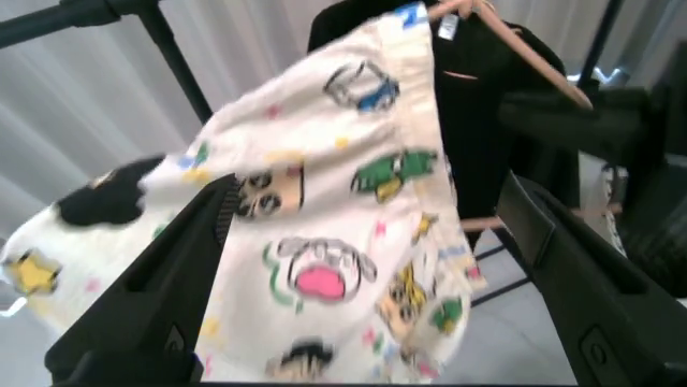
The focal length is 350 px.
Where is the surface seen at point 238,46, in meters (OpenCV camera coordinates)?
(-0.325, -0.477, 1.106)

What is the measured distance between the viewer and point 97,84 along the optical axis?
1.03 meters

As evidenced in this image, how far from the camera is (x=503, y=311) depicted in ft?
3.75

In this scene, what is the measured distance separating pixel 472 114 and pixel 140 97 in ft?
3.38

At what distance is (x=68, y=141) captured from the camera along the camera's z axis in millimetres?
1095

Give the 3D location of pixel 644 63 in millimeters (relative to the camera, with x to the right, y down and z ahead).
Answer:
(1249, -543, 1407)

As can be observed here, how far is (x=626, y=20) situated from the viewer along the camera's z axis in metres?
1.42

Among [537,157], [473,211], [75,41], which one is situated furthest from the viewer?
[75,41]

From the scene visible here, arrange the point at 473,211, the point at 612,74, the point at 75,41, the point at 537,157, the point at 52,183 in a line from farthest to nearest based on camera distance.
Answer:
the point at 612,74
the point at 52,183
the point at 75,41
the point at 473,211
the point at 537,157

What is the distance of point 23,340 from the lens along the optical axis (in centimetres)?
133.5

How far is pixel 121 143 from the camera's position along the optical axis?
1176mm

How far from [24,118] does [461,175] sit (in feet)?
3.98

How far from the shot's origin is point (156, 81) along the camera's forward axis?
3.579ft

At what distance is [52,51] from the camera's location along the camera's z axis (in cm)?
92.5

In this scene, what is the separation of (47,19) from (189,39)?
745 mm

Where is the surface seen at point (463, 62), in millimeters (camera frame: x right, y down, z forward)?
(180, -195, 506)

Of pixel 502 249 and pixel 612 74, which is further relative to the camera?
pixel 612 74

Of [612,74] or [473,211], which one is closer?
[473,211]

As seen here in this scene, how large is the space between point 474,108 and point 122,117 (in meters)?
1.09

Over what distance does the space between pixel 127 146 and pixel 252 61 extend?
524mm

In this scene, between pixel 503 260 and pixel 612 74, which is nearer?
pixel 503 260

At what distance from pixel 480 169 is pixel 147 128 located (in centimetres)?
108.8

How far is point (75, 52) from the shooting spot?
0.95 meters
